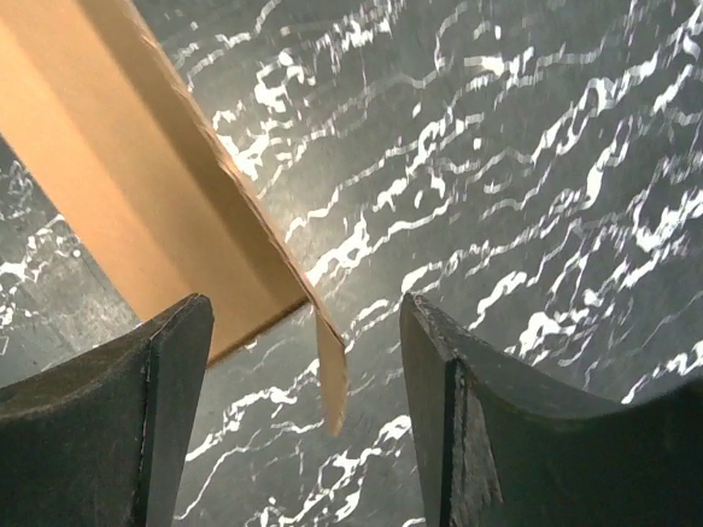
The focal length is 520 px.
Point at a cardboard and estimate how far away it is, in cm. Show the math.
Location: (25, 15)
Edge pixels: (65, 216), (200, 114)
Span in the image = √((200 − 65)² + (216 − 114)²) = 169 px
Real span ≈ 6.1 cm
Distance from the camera = focal length × real span / span in the image = 520 × 6.1 / 169 = 18.8 cm
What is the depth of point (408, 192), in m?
0.415
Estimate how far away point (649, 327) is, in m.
0.496
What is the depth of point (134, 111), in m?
0.183
